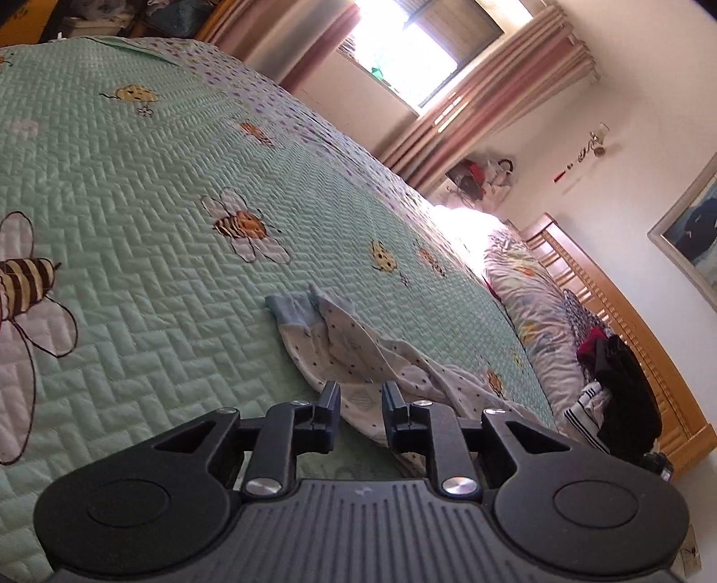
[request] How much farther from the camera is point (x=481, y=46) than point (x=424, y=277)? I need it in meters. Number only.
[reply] 1.58
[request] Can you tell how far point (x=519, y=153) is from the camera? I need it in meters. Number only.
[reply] 2.49
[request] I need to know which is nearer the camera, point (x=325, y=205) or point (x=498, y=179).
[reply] point (x=325, y=205)
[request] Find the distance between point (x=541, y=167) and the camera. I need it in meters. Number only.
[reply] 2.24
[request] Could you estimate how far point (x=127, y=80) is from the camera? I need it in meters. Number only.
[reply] 0.39
